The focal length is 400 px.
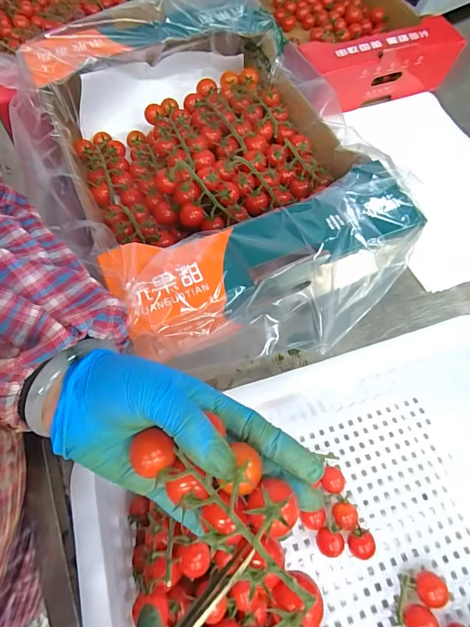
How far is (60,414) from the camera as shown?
0.221m

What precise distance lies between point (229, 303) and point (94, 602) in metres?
0.222

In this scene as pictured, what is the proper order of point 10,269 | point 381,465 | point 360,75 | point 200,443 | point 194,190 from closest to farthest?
point 200,443 < point 10,269 < point 194,190 < point 381,465 < point 360,75

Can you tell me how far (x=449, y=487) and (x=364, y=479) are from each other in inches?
3.52

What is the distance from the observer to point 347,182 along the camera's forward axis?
0.374 meters

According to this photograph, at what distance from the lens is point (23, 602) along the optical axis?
0.438 metres

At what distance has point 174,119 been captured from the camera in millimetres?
449

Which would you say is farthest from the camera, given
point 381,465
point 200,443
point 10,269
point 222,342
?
point 381,465

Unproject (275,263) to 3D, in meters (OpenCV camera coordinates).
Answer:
(0.033, -0.044, 0.333)

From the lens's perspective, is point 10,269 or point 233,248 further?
point 233,248

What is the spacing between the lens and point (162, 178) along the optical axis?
399 mm

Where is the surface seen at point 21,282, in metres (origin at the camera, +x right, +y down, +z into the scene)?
(-0.131, -0.020, 0.232)

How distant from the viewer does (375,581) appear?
1.403 feet

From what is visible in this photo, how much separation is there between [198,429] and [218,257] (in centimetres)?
16.8

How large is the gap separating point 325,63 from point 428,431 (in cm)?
56.1

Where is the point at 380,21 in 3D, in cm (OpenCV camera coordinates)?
(29.4, -59.7, 77.1)

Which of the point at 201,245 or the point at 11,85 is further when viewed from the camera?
the point at 11,85

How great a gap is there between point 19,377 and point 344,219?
290mm

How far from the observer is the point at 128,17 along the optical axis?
0.421 meters

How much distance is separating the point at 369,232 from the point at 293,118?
0.198 metres

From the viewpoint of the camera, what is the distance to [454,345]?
1.290 feet

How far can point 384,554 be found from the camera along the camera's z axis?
0.439m
